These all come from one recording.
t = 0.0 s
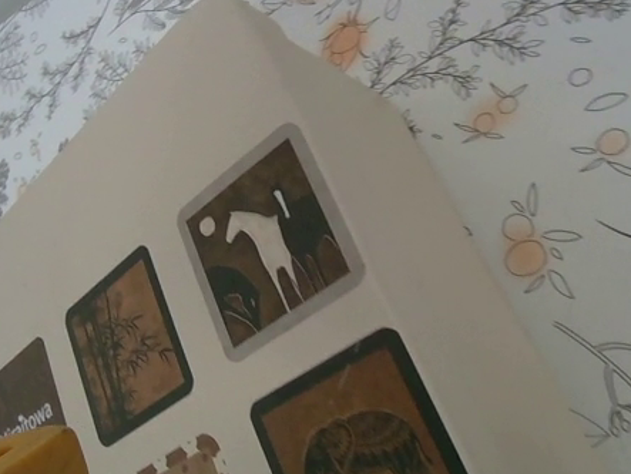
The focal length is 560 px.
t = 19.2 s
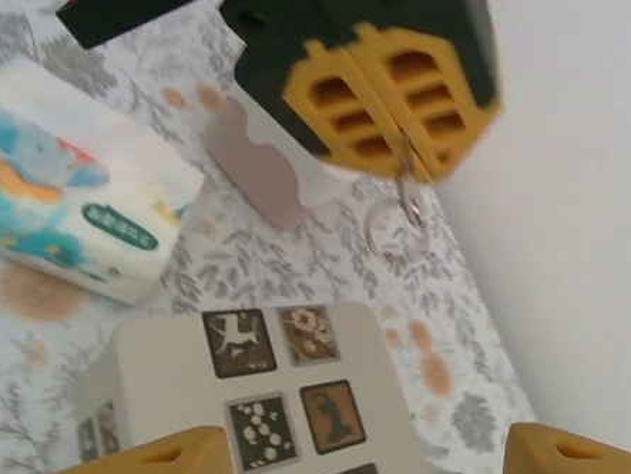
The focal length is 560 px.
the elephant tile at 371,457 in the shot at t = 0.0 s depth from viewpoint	0.103 m
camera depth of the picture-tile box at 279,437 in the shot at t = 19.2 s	0.300 m
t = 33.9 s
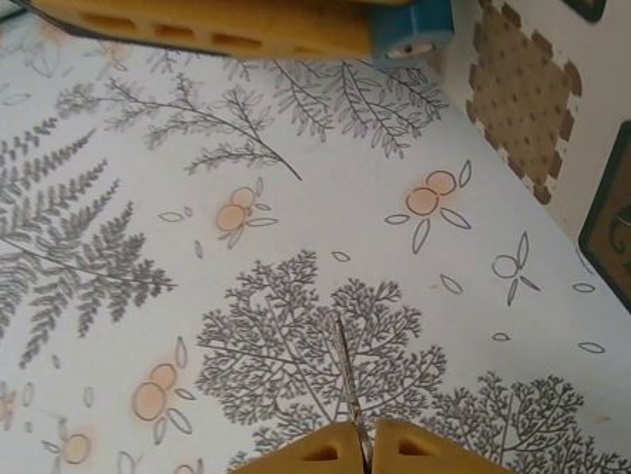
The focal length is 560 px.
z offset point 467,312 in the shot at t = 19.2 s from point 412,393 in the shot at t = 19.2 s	0.108 m
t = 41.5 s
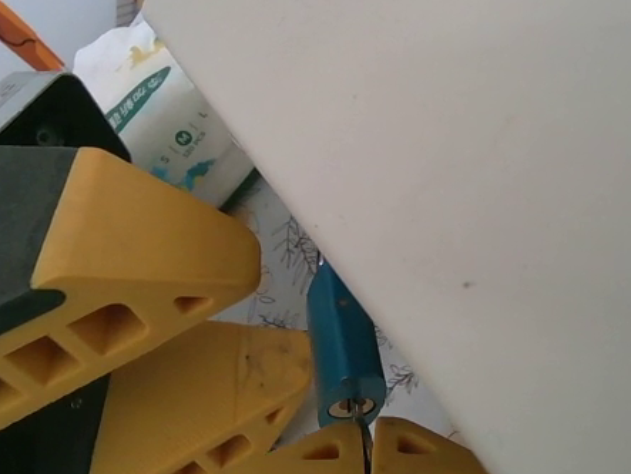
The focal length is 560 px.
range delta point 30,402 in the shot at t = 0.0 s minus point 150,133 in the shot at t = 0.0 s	0.024 m
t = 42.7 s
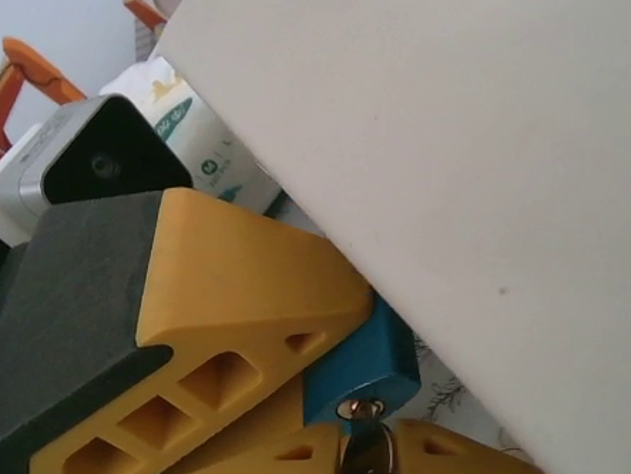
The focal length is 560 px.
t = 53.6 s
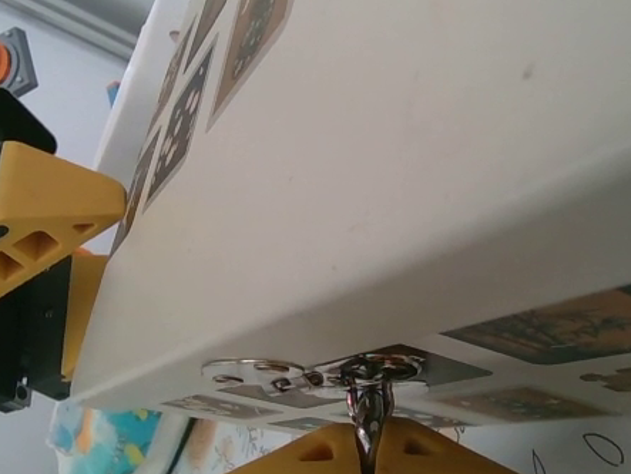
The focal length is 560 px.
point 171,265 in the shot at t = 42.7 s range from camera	0.088 m
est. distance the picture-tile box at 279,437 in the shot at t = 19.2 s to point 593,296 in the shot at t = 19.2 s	0.418 m
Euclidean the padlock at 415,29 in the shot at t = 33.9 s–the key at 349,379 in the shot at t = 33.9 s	0.090 m
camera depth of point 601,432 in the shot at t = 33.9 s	0.121 m
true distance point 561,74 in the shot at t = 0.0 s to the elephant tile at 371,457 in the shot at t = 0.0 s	0.130 m
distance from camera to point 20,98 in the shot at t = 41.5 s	0.160 m
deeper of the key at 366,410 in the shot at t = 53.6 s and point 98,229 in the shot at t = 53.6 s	Point 98,229 in the shot at t = 53.6 s
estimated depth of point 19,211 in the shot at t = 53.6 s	0.175 m
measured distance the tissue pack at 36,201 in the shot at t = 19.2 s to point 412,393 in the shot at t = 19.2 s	0.333 m
